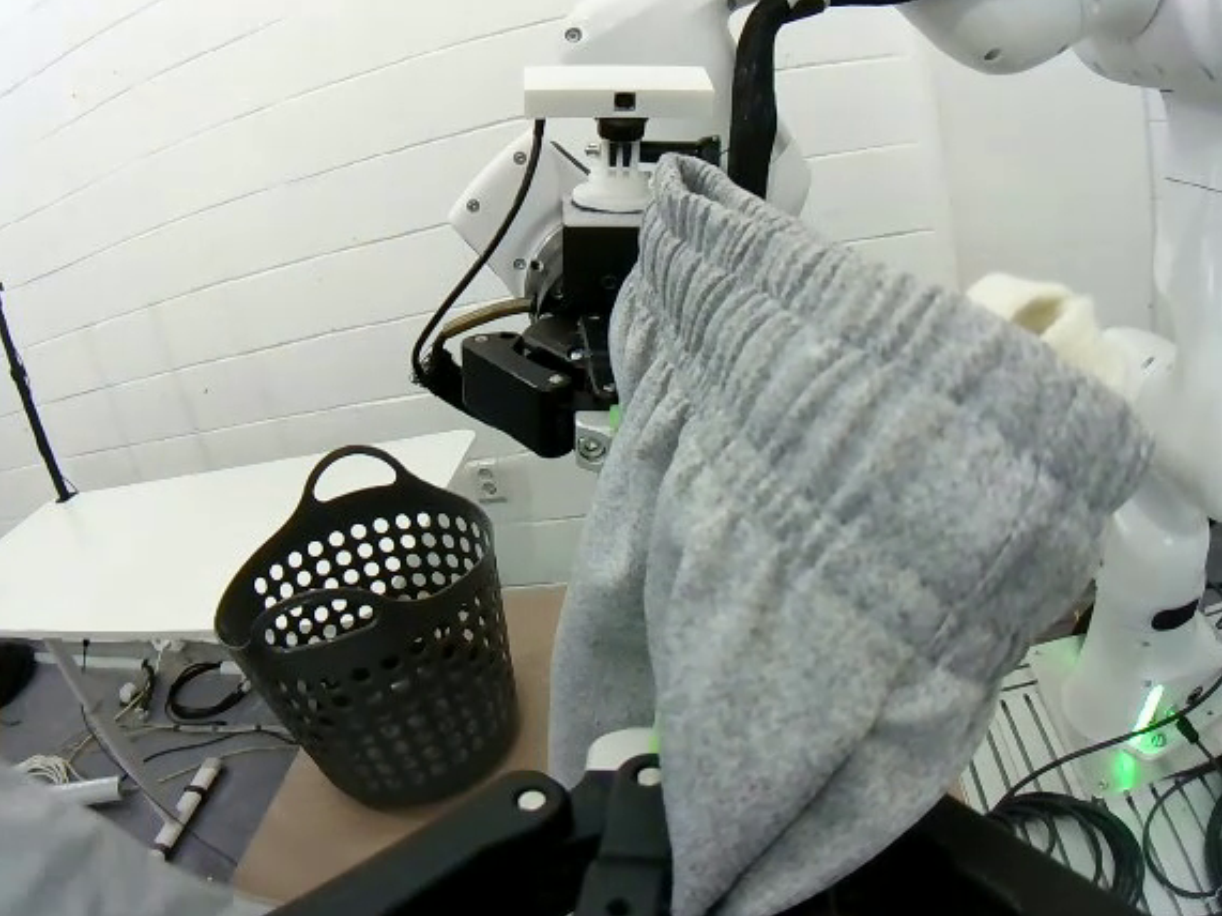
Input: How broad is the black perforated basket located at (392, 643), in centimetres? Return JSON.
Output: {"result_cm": 28.1}
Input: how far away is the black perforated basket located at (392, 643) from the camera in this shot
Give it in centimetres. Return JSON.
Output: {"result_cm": 51.2}
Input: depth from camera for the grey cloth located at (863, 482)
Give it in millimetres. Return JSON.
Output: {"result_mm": 78}
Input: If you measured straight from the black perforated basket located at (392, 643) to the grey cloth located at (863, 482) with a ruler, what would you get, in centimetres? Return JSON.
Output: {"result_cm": 48.1}
